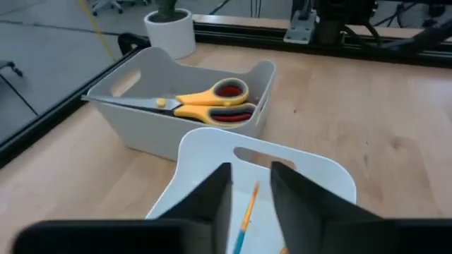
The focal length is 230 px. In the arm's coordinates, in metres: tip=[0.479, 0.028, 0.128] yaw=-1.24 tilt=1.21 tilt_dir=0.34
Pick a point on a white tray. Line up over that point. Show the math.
White tray: pixel (296, 161)
Spot straight below the gripper: below the image
Gap right in the image ≈ 0.044 m
Gap up in the image ≈ 0.052 m
Image right, in the arm's axes = (cos(yaw), sin(yaw)) = (cos(-1.24), sin(-1.24)) = (0.325, -0.946)
Image up, in the arm's axes = (-sin(yaw), cos(yaw)) = (0.946, 0.325)
Move = gap right × image right + gap up × image up = 0.044 × (0.325, -0.946) + 0.052 × (0.946, 0.325) = (0.063, -0.025) m
Goal = tip + move = (0.479, 0.028) + (0.063, -0.025) = (0.542, 0.003) m
Length of the move = √(0.063² + (-0.025)²) = 0.068 m
Lined up before the move (within 0.02 m)? 0.068 ≥ 0.02, so no
